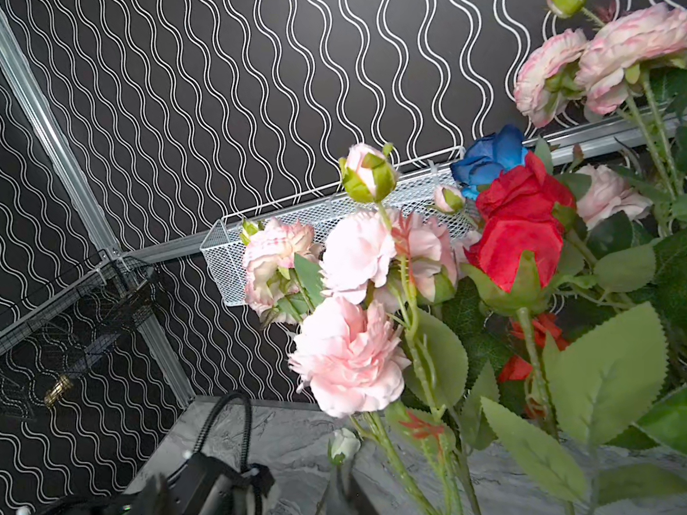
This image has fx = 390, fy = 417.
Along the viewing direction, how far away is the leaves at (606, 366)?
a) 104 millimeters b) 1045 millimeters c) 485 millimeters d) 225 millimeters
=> d)
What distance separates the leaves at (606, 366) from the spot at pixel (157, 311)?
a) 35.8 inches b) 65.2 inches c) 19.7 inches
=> a)
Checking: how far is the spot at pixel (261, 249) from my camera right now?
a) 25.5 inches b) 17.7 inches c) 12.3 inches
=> c)
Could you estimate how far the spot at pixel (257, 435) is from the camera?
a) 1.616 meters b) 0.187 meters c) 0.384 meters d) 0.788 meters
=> d)
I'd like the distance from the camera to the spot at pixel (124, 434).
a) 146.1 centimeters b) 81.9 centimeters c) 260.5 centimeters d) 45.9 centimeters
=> b)
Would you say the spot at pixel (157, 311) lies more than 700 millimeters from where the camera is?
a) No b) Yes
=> b)
